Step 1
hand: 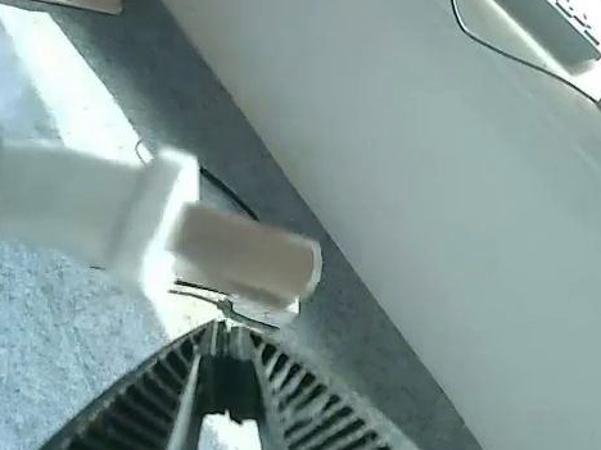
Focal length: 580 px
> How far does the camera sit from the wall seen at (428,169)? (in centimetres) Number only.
49.9
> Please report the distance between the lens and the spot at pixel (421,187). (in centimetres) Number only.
50.7
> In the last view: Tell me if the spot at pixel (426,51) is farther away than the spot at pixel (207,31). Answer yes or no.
No.
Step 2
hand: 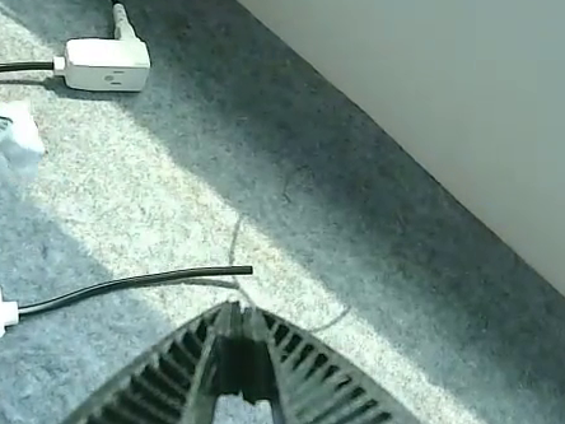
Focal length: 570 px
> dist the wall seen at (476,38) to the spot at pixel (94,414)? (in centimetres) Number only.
34.1
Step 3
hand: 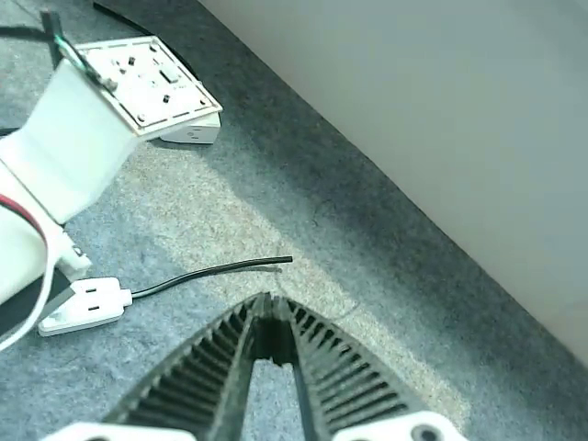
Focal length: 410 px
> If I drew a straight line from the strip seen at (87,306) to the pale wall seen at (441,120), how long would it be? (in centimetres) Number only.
32.0
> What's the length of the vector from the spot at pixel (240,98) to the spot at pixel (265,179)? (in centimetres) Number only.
8.9
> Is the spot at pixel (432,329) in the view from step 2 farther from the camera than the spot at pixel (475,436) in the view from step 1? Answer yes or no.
No.
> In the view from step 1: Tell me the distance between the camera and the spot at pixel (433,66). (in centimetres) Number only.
47.8
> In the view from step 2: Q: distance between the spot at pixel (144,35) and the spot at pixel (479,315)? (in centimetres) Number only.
30.8
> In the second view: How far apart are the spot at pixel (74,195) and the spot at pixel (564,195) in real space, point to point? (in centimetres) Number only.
32.6
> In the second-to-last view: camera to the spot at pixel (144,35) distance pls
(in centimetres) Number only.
38.8
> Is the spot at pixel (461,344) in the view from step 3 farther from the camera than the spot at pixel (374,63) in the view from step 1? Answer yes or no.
No.
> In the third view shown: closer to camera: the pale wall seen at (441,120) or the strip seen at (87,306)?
strip
